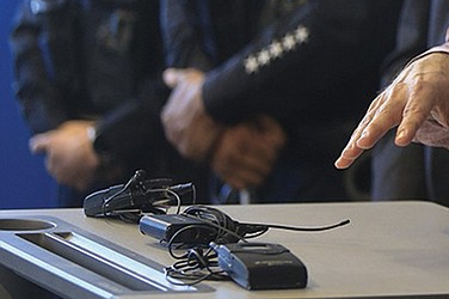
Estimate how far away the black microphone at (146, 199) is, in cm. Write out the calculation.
Opposite edges: (84, 213), (192, 182)
Physical size across the line of sight ≈ 11.6 cm
Size in pixels = sqrt((192 - 84)^2 + (213 - 182)^2) = 112 px
Focal length ≈ 2810 px
Distance = focal length * physical size / size in pixels = 2810 * 11.6 / 112 = 291.0 cm
